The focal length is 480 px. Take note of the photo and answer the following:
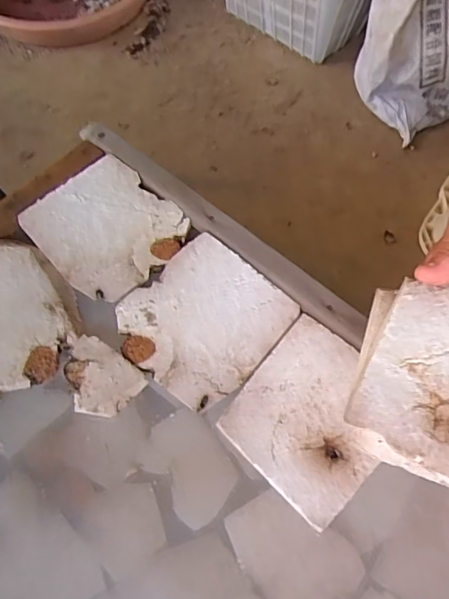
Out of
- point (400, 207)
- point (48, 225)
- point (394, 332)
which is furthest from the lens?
point (400, 207)

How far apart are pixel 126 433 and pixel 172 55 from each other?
1121 millimetres

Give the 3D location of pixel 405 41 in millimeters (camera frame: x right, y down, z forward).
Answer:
(390, -554, 1034)

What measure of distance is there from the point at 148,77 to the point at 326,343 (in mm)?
1081

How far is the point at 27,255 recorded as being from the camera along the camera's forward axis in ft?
1.242

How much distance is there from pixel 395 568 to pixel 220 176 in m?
0.868

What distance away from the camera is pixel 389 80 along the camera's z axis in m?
1.091

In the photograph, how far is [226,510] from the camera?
35.7 centimetres

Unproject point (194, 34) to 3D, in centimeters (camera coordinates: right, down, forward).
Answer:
(-8.1, -70.4, 128.0)

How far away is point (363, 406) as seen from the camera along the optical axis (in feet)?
0.822

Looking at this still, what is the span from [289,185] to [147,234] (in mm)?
752

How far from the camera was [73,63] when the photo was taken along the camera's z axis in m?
1.243

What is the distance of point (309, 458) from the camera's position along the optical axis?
319 millimetres

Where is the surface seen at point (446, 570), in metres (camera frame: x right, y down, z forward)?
(0.157, 0.191, 0.339)

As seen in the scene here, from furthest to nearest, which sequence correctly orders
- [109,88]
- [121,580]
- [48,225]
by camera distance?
[109,88], [48,225], [121,580]

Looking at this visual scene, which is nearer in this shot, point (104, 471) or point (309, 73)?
point (104, 471)

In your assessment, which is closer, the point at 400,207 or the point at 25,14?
the point at 400,207

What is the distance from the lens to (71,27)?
1.226m

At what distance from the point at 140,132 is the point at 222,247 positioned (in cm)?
88.9

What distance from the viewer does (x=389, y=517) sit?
0.353 meters

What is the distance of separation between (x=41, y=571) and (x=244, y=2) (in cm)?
133.8

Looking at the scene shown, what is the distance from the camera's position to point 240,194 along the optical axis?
1.051 meters

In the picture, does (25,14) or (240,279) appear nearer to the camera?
(240,279)
